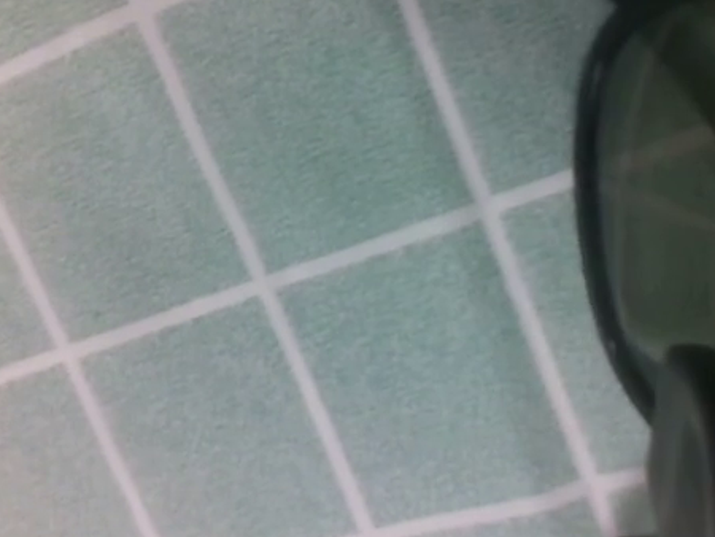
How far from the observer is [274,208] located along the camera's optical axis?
6.35 inches

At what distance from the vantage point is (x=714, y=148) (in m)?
0.140

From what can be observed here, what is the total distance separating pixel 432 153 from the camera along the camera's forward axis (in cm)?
15.3

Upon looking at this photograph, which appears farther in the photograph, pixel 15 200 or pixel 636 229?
pixel 15 200

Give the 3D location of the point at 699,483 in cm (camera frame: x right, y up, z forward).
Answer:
(3.7, -2.3, 10.3)

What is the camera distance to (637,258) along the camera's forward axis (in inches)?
5.80

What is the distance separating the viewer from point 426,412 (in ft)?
0.536

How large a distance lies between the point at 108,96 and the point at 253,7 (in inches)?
1.17

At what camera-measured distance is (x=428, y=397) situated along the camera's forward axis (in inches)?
6.40

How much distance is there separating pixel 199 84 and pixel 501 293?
6.0 centimetres

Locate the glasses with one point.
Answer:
(706,247)

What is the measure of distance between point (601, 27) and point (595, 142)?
17mm

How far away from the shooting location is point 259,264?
164 millimetres

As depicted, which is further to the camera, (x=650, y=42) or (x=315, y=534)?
(x=315, y=534)

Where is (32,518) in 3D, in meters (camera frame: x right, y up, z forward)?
(-0.062, -0.048, 0.188)

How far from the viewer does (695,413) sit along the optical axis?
0.345 ft

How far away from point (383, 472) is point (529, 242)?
1.90 inches
